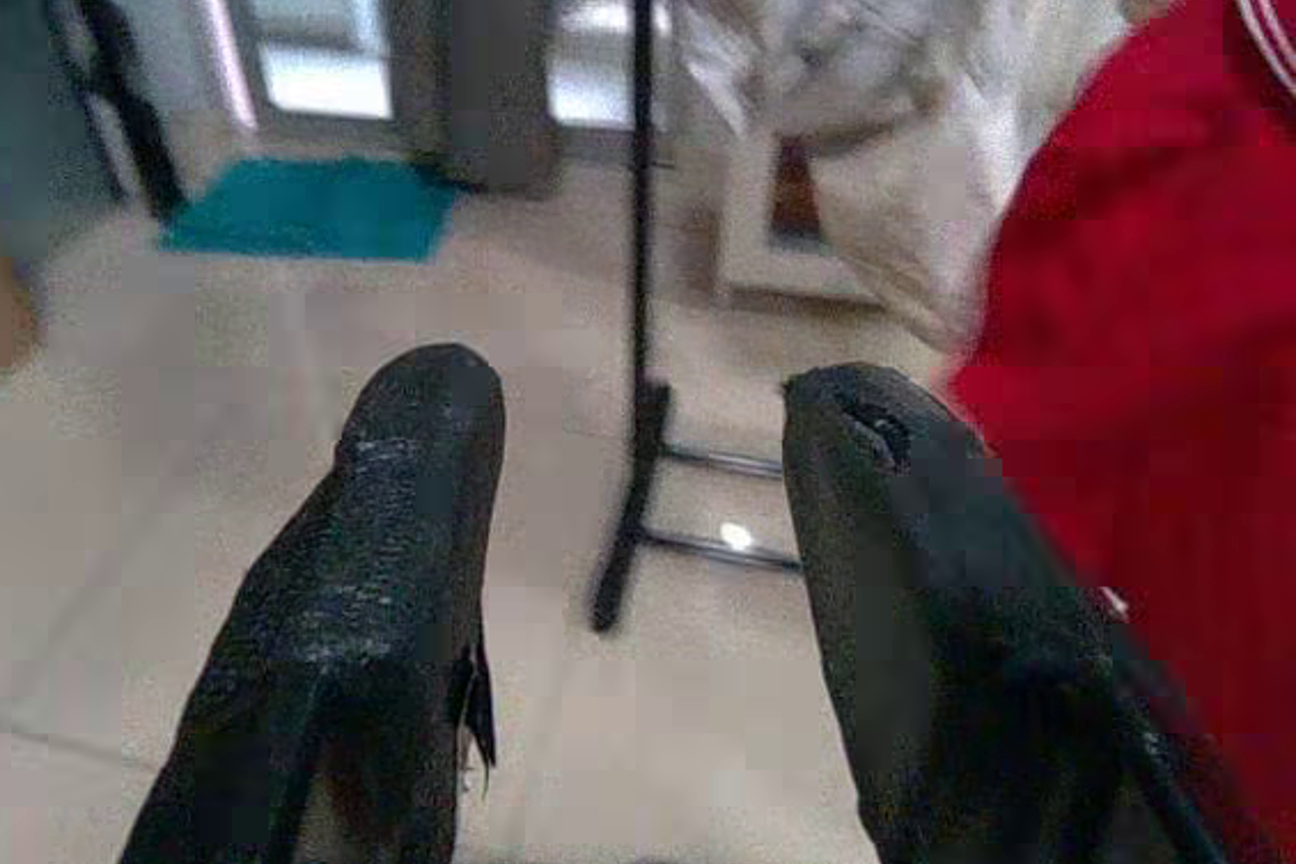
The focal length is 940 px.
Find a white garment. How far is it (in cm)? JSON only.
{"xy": [845, 26], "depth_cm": 63.1}
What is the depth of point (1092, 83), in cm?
36.0
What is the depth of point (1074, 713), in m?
0.059
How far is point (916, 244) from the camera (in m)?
0.693
